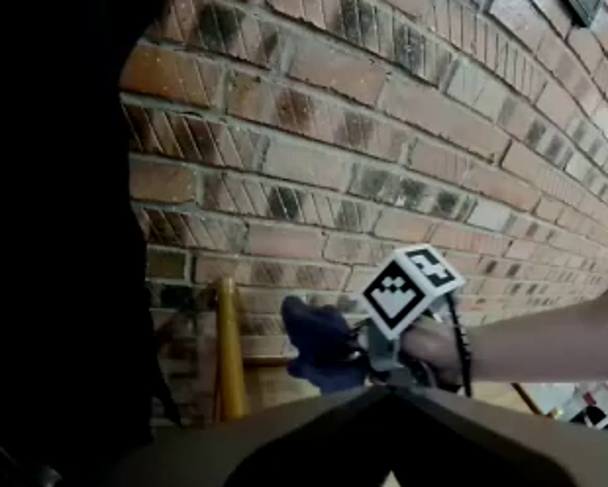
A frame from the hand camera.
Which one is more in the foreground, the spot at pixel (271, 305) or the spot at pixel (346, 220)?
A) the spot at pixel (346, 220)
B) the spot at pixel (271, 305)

A

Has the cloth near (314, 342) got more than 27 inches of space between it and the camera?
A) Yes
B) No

B

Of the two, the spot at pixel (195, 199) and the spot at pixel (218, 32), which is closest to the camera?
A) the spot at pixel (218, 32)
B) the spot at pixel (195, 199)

A

